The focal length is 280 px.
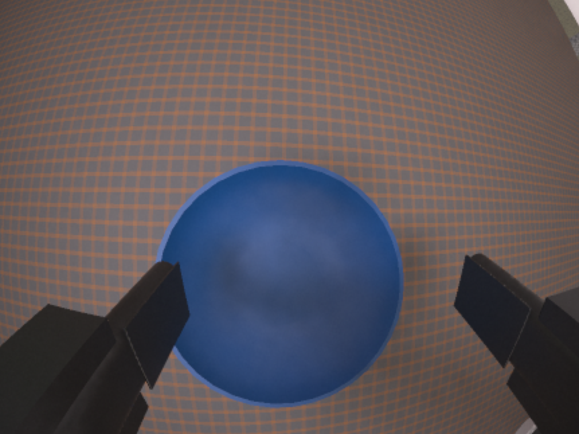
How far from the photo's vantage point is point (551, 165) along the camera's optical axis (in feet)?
0.869

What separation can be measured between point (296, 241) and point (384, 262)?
61 millimetres

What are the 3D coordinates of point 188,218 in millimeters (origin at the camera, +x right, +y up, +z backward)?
(-58, -1, -155)

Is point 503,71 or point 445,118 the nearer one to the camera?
point 445,118

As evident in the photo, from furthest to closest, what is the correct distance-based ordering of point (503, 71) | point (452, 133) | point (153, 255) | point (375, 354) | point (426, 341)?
point (503, 71) > point (452, 133) > point (426, 341) > point (153, 255) > point (375, 354)

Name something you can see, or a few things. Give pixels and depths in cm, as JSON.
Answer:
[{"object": "bowl", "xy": [284, 282], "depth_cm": 19.0}]

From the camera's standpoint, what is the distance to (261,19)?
0.211m

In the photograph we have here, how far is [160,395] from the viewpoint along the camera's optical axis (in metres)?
0.169

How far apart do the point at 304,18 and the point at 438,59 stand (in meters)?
0.150

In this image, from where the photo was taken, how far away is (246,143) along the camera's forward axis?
7.82 inches

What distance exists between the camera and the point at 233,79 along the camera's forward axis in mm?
201

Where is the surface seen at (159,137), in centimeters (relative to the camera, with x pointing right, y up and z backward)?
(-9.7, 5.7, -18.8)

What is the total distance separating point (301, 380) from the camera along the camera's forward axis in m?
0.163

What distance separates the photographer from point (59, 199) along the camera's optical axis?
6.69 inches

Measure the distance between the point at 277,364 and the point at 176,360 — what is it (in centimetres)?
7.3

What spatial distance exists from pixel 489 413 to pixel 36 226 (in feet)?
1.596

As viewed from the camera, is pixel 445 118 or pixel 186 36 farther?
pixel 445 118

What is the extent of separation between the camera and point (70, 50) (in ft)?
0.585
